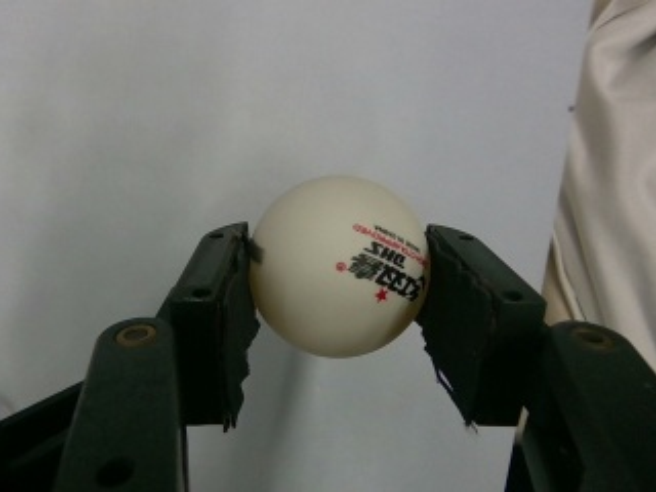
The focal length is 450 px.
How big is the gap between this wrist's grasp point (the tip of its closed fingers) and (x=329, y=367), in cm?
5.7

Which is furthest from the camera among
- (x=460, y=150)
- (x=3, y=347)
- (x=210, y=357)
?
(x=460, y=150)

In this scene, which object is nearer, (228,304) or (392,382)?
(228,304)

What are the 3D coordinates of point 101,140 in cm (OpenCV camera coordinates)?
(-7.9, -3.7, 14.9)

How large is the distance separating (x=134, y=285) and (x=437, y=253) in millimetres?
105

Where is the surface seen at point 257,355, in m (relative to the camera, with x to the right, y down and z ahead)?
(-0.025, 0.038, 0.154)

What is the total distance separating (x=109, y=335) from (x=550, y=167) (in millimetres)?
167

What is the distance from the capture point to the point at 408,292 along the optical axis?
0.088 metres

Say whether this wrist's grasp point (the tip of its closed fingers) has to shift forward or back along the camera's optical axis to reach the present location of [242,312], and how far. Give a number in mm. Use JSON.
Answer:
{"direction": "back", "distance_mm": 24}

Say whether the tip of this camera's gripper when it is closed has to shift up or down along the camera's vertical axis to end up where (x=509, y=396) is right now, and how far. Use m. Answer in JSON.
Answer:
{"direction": "down", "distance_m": 0.018}

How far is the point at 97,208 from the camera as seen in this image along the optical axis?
0.483ft

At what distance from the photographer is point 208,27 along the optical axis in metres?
0.157

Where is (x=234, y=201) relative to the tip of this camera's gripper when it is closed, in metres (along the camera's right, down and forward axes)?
(-0.034, -0.023, 0.042)

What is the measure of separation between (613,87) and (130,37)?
21.8cm

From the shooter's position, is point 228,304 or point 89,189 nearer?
point 228,304

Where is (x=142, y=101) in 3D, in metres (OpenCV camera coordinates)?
(-0.065, -0.051, 0.152)

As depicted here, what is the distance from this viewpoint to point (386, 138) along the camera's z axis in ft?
0.545

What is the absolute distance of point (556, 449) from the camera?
2.63 inches

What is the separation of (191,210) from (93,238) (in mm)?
35

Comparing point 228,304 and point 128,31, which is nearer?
point 228,304

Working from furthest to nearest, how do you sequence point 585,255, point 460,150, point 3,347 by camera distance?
point 585,255 > point 460,150 > point 3,347

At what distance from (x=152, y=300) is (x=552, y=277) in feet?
0.633

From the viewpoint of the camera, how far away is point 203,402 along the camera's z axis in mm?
76

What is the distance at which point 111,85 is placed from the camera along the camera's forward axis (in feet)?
0.493

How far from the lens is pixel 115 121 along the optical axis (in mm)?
150

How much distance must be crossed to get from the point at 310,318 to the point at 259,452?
90 mm

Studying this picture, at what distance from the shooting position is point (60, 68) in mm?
147
